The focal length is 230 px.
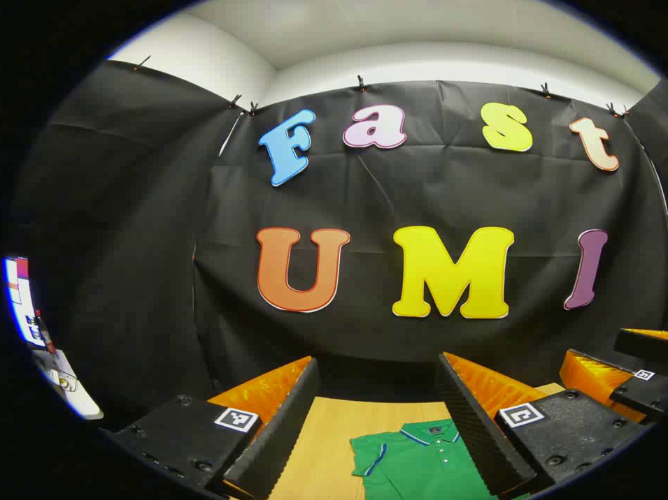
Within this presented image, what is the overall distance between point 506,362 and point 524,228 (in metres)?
0.481

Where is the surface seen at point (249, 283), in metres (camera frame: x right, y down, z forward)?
(-0.278, 0.122, 0.686)

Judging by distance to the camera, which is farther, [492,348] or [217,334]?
[217,334]

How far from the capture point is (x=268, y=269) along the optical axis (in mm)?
677

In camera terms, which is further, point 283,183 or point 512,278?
point 283,183

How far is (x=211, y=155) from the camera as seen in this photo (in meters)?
0.742

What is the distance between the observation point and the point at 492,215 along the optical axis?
496mm

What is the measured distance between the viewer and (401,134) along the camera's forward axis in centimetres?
59.8

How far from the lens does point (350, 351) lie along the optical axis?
59.7 centimetres

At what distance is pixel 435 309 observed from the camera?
545 mm

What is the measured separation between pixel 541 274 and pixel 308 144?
0.880 metres

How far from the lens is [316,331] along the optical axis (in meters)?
0.626

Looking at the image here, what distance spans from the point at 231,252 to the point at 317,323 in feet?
1.268

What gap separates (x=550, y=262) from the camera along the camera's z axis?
0.421 meters

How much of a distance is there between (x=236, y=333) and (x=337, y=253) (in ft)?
1.573

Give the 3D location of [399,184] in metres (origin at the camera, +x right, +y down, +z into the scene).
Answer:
(0.183, -0.220, 0.604)

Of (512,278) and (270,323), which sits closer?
(512,278)

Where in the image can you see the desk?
(330, 445)
